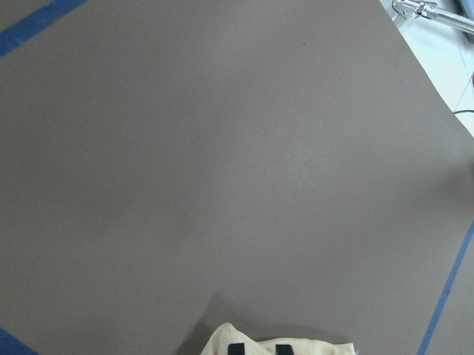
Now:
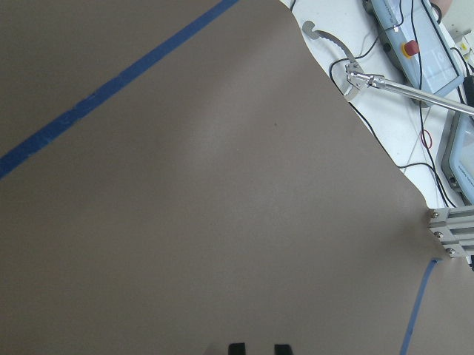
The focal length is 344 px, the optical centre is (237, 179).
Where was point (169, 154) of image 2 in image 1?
[172, 70]
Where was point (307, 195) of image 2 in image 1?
[339, 131]
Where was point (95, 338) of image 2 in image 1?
[79, 278]
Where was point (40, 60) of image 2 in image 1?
out of view
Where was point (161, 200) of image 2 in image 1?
[161, 125]
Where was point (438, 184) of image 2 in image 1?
out of view
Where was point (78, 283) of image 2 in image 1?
[59, 215]
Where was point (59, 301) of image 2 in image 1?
[36, 234]
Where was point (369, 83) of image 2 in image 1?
[419, 12]
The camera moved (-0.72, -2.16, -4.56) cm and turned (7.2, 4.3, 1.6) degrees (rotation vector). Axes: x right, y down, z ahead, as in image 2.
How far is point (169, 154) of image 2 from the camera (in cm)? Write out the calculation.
Match in image 1: (172, 70)
Lens distortion: small
With the camera's turn undone = (172, 70) rotated by (-7.2, -4.3, -1.6) degrees = (145, 117)
Shift in y = 117 - 154 = -37 px
Pixels from centre = 117 - 179 = -62 px
Depth = (focal length × move down - pixels from centre × move ahead) / shift = (344 × (-2.16) - (-62) × (-4.56)) / (-37) = (-743.04 - 282.72) / (-37) = -1025.76 / (-37) = 27.7 cm
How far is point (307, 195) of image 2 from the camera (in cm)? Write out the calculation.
Match in image 1: (339, 131)
Lens distortion: small
With the camera's turn undone = (339, 131) rotated by (-7.2, -4.3, -1.6) degrees = (310, 173)
Shift in y = 173 - 195 = -22 px
Pixels from centre = 173 - 179 = -6 px
Depth = (focal length × move down - pixels from centre × move ahead) / shift = (344 × (-2.16) - (-6) × (-4.56)) / (-22) = (-743.04 - 27.36) / (-22) = -770.4 / (-22) = 35.0 cm
